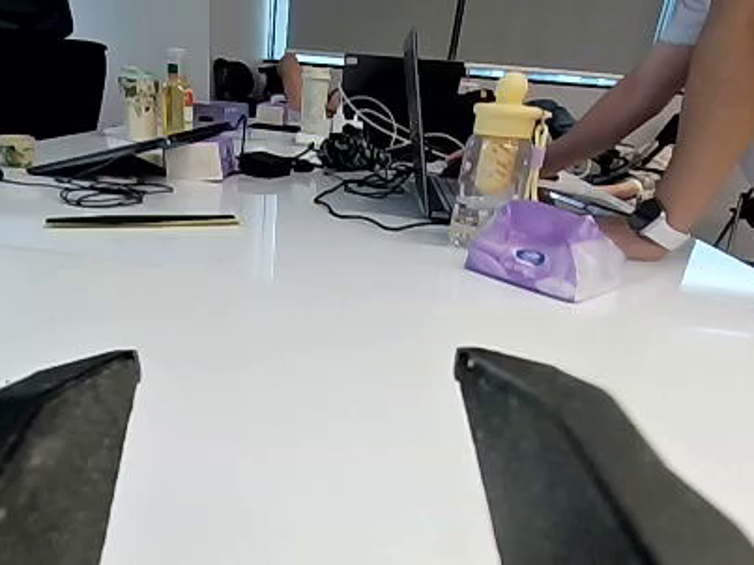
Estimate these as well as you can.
Q: Does the bottle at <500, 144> measure under 1 inch across?
A: no
Q: What displacement of the laptop at <433, 191>, in camera-frame left/right, up/down and forward/back, would make it coincide with the bottle at <500, 144>? (Unit: inches) A rough figure will do.
A: 1 inch right, 0 inches up and 7 inches back
